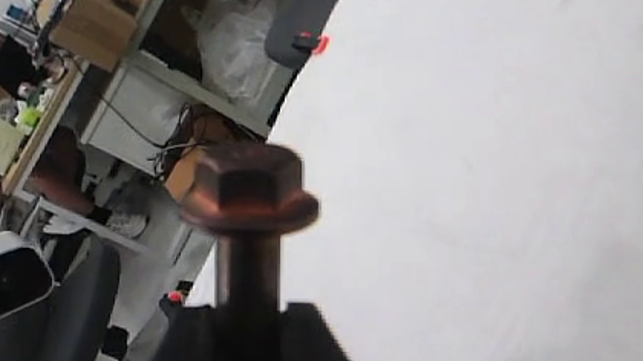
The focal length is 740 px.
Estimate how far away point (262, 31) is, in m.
2.386
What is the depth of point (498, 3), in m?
0.487
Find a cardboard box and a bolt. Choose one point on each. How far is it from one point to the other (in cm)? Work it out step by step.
Cardboard box: at (94, 29), depth ≈ 205.7 cm
Bolt: at (247, 198), depth ≈ 9.4 cm
Offset in the image plane ≈ 49.4 cm
Depth offset = 205.7 − 9.4 = 196.3 cm
Straight-line distance = √(offset in the image plane² + depth offset²) = √(49.4² + 196.3²) = 202.4 cm
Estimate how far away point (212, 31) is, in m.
2.505
